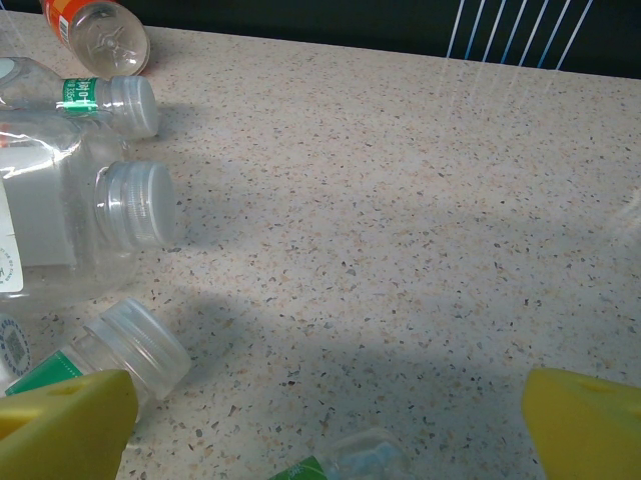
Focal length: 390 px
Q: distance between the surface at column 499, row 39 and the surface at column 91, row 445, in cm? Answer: 45.0 cm
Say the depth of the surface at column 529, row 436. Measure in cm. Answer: 16.5 cm
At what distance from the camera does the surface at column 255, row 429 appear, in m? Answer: 0.164 m
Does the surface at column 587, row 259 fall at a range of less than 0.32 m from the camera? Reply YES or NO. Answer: YES
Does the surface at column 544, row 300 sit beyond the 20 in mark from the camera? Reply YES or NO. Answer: NO
